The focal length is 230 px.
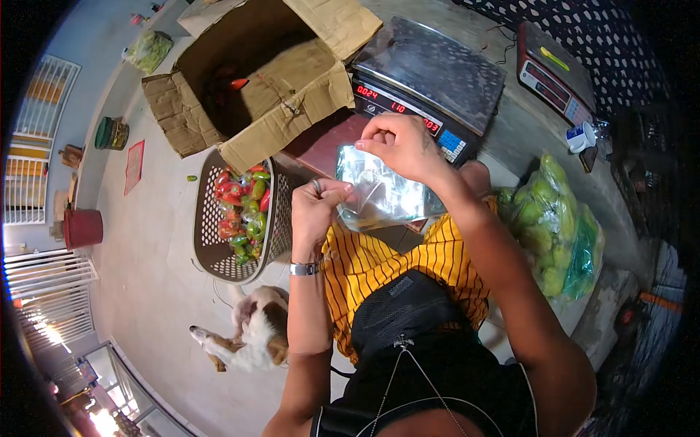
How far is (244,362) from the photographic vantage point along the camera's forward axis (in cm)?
64.5

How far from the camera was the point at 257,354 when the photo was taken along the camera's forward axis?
690 millimetres

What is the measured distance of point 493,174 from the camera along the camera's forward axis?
2.811 ft

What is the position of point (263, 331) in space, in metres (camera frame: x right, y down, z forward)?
(-0.335, 0.454, 0.761)

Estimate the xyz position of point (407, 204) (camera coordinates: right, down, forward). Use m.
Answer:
(0.139, -0.031, 0.526)

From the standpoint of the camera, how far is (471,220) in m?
0.290

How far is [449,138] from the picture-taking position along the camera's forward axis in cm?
46.0

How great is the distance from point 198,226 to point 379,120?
2.237 feet

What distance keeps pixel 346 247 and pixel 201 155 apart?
1026 mm

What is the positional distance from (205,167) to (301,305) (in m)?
0.575

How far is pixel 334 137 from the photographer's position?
0.543 m

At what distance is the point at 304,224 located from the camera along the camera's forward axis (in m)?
0.340

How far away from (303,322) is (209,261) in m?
0.513

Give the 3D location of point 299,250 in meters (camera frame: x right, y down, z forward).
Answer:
(-0.077, 0.052, 0.344)

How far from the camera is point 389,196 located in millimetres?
541

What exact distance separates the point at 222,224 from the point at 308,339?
1.932ft

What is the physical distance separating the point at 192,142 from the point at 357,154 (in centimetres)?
38.3

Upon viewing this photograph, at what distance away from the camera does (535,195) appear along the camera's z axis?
503 mm
